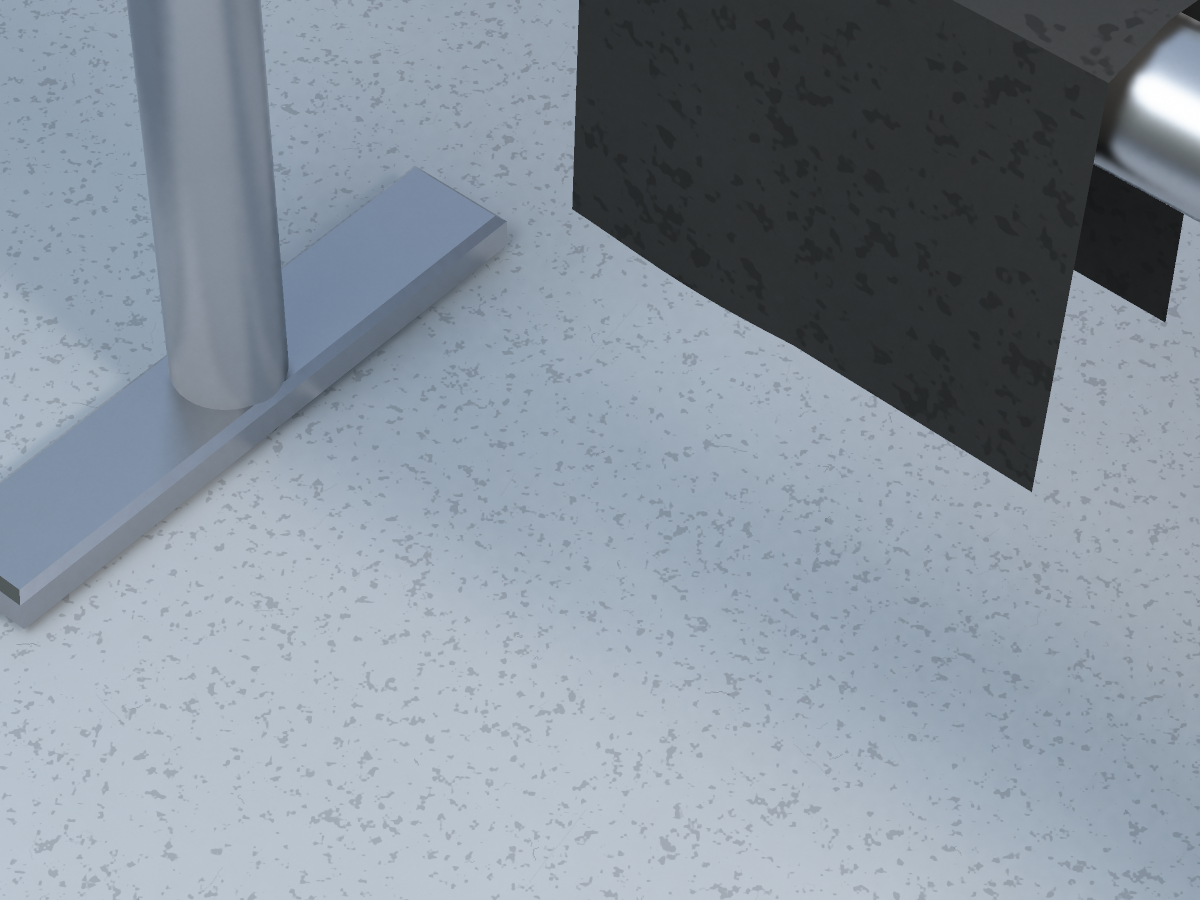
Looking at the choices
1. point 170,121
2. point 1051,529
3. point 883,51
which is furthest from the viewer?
point 1051,529

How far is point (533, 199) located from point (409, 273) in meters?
0.050

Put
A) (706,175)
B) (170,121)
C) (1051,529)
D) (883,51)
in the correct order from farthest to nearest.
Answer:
(1051,529)
(170,121)
(706,175)
(883,51)

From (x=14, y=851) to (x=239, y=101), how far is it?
16.3cm

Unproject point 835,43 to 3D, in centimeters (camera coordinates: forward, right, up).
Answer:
(56.7, 3.8, 6.6)

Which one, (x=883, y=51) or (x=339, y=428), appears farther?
(x=339, y=428)

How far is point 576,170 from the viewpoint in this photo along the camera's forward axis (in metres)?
0.634

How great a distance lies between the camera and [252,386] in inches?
31.13

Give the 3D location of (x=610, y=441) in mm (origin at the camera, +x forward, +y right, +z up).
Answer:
(805, 2, 2)

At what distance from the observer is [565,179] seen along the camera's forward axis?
0.865 m

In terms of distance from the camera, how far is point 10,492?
0.776 m

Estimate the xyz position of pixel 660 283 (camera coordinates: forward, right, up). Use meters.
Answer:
(0.840, 0.015, 0.040)

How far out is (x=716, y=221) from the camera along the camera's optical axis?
2.010 ft

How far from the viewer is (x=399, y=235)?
833 mm

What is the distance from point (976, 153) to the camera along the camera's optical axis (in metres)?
0.559

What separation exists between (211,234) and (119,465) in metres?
0.063

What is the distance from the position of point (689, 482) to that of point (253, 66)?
0.145 metres

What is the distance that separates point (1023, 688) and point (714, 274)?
175 mm

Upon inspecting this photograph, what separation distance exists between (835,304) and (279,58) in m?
0.324

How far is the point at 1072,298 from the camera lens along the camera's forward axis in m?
0.839

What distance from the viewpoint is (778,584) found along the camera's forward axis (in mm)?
777

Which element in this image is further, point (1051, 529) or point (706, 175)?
point (1051, 529)
